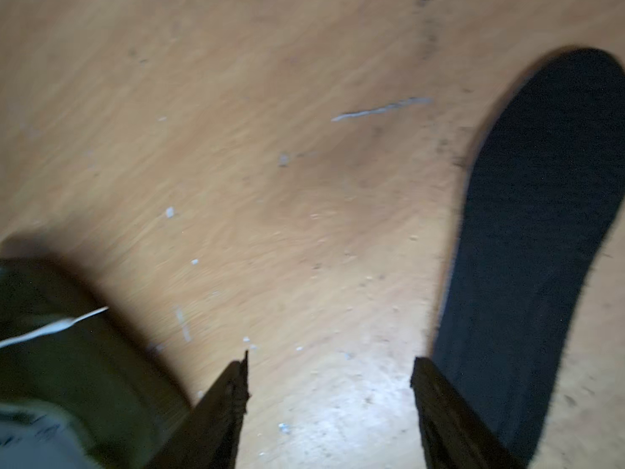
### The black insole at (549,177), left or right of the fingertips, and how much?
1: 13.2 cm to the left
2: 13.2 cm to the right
2

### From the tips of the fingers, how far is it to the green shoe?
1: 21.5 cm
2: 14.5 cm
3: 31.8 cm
1

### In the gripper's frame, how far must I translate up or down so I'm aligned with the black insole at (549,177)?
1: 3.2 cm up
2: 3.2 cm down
1

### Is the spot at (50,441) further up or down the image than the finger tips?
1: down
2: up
1

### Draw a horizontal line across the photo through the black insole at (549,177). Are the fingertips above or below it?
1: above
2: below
2

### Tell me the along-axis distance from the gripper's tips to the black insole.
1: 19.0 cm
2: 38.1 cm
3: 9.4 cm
3

